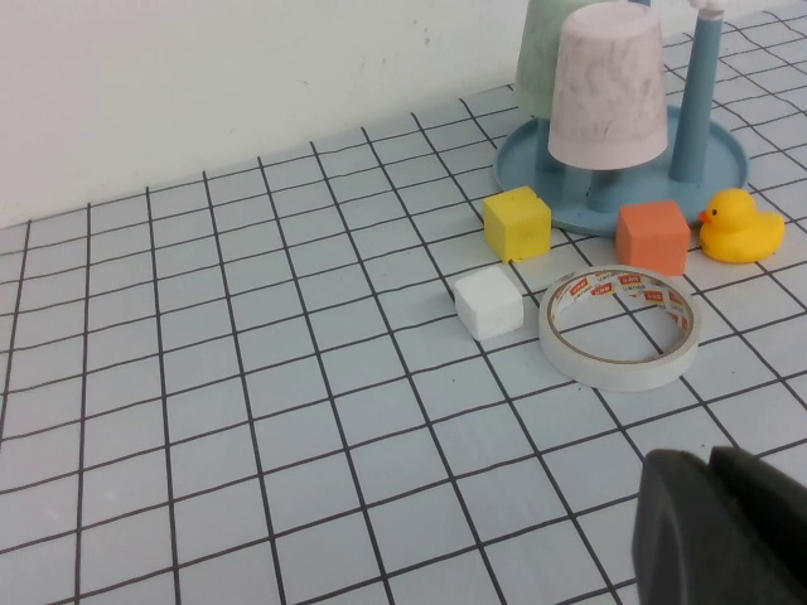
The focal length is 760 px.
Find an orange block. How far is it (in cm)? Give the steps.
Position in the image: (651, 230)
Opposite edges: (616, 231), (689, 240)
Size in the image = √((689 − 616)² + (240 − 231)²) = 74 px
Physical size ≈ 4.4 cm
Depth = focal length × physical size ÷ size in the image = 760 × 4.4 ÷ 74 = 45.2 cm
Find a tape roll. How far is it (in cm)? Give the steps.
Position in the image: (609, 374)
Opposite edges: (540, 317), (698, 340)
Size in the image = √((698 − 540)² + (340 − 317)²) = 160 px
Physical size ≈ 8.8 cm
Depth = focal length × physical size ÷ size in the image = 760 × 8.8 ÷ 160 = 41.8 cm
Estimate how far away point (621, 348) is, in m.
0.448
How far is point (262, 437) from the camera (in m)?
0.423
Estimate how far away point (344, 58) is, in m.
0.636
